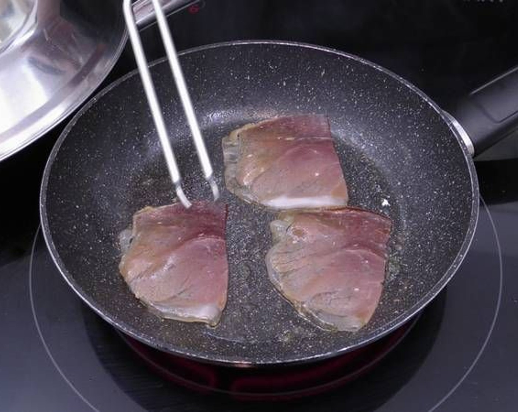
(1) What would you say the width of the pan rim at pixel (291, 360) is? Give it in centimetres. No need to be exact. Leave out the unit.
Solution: 26
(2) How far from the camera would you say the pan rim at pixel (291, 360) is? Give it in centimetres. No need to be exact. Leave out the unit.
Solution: 53
